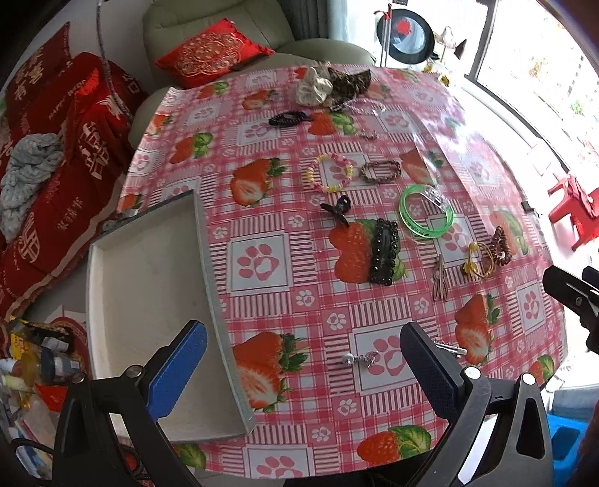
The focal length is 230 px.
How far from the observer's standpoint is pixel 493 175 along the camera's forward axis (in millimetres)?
299

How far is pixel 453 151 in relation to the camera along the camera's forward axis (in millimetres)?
321

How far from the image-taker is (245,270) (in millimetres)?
261

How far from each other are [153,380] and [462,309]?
0.967 feet

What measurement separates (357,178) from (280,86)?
33.2 centimetres

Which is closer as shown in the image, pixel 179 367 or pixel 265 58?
pixel 179 367

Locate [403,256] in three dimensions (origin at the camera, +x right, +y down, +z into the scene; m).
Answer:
(0.120, 0.001, 0.254)

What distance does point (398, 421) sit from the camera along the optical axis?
18.5 cm

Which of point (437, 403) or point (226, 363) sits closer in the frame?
point (437, 403)

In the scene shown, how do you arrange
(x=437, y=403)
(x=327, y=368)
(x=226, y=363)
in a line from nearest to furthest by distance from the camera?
(x=437, y=403), (x=226, y=363), (x=327, y=368)

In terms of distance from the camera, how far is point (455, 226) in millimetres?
264

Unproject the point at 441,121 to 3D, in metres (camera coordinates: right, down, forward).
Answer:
(0.291, -0.280, 0.356)

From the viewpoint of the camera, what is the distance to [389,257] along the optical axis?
0.824 feet

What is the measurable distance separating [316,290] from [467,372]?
0.19 metres

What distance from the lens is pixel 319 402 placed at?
0.20 metres

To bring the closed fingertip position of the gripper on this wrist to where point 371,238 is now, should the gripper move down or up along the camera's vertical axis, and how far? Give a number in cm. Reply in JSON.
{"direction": "up", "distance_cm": 5.5}

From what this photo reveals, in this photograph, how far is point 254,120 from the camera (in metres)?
0.37

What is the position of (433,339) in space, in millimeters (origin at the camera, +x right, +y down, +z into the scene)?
(146, 93, 215)

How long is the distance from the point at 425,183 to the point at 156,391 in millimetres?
363

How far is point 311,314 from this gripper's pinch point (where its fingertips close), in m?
0.11

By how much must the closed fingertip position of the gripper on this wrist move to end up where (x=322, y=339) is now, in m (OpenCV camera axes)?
(0.021, 0.051, 0.096)

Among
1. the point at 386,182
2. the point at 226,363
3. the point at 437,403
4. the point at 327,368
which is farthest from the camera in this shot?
the point at 386,182

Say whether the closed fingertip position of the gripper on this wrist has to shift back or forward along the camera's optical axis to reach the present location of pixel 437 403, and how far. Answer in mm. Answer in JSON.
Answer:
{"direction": "back", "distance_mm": 64}

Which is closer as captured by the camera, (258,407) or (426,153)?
(258,407)

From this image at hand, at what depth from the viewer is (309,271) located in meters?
0.26

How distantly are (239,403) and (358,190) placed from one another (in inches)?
11.18
